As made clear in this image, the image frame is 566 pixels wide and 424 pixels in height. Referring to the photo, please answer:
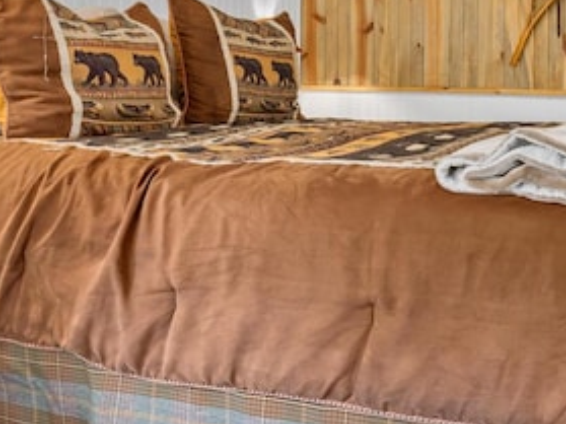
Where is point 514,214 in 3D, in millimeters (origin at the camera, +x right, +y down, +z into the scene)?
(361, 3, 1382)

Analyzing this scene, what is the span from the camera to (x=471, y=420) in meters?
1.42

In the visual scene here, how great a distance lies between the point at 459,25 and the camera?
4095mm

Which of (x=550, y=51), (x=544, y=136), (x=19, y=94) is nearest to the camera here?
(x=544, y=136)

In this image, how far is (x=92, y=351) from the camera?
1.79 metres

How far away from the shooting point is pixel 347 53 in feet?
14.4

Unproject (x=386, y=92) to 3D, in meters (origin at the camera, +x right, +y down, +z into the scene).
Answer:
(0.50, -0.58, 4.30)

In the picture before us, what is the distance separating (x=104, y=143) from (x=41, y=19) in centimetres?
44

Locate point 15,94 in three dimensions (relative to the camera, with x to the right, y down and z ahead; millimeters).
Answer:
(-658, -293, 2249)

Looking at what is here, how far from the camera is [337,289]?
151cm

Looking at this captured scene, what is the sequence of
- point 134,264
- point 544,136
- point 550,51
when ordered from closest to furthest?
point 544,136
point 134,264
point 550,51

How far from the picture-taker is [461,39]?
4100mm

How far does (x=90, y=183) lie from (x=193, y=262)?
0.31m

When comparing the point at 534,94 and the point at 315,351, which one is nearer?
the point at 315,351

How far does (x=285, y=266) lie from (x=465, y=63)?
2.80 metres

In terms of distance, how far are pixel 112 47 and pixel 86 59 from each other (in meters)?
0.11

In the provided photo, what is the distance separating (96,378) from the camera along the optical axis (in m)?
1.81

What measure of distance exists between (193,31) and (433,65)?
169 centimetres

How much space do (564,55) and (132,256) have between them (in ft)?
8.97

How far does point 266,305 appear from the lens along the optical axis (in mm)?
1576

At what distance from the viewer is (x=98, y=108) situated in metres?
2.37

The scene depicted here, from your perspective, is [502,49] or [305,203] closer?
[305,203]
